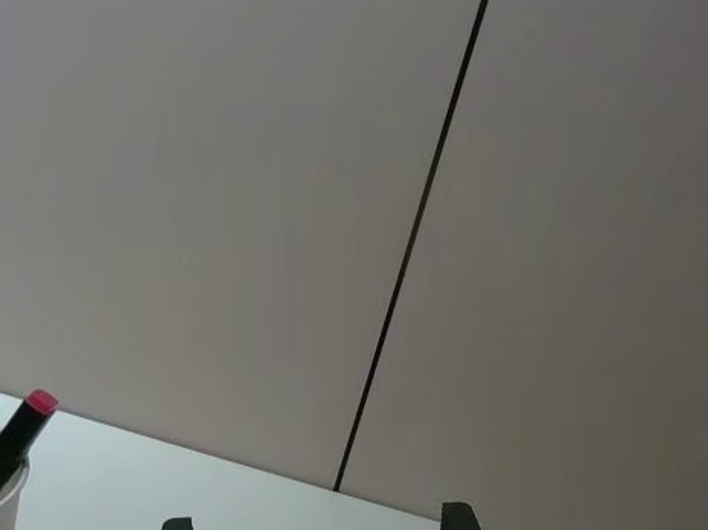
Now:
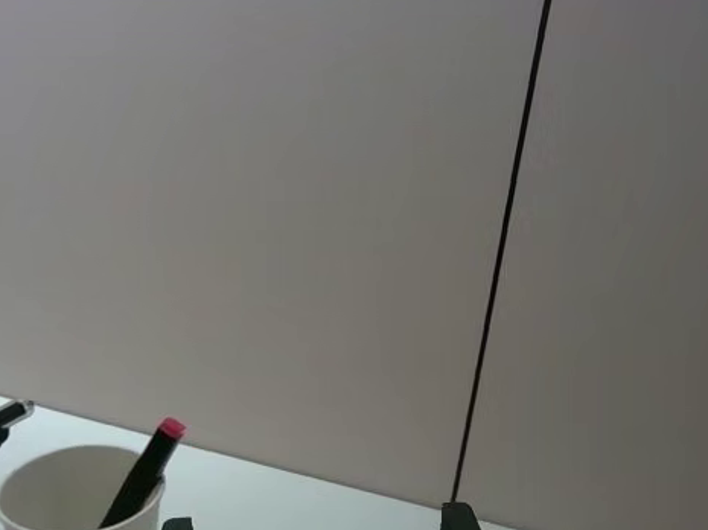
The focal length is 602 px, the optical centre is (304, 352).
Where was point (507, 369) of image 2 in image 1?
[405, 354]
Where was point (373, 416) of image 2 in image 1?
[265, 394]
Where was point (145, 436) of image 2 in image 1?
[10, 403]
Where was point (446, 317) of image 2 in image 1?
[348, 297]
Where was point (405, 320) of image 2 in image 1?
[306, 297]
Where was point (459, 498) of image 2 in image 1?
[346, 479]
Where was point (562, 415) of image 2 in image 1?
[453, 401]
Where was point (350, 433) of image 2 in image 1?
[240, 410]
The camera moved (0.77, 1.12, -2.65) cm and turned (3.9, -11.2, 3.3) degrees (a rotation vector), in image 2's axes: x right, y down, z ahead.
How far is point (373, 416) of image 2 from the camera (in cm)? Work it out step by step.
Match in image 1: (265, 394)
Lens distortion: small
Corrected for the turn = (265, 394) rotated by (-3.9, 11.2, -3.3) degrees = (387, 435)
Shift in y = 435 − 416 = 19 px
Pixels from centre = 435 − 352 = 83 px
Depth = (focal length × move down − pixels from centre × move ahead) / shift = (602 × 1.12 − 83 × (-2.65)) / 19 = (674.24 − (-219.95)) / 19 = 894.19 / 19 = 47.1 cm
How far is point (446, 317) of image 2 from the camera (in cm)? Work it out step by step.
Match in image 1: (348, 297)
Lens distortion: small
Corrected for the turn = (348, 297) rotated by (-3.9, 11.2, -3.3) degrees = (467, 331)
Shift in x = 467 − 446 = 21 px
Pixels from centre = 467 − 304 = 163 px
Depth = (focal length × move right − pixels from centre × move ahead) / shift = (602 × 0.77 − 163 × (-2.65)) / 21 = (463.54 − (-431.95)) / 21 = 895.49 / 21 = 42.6 cm
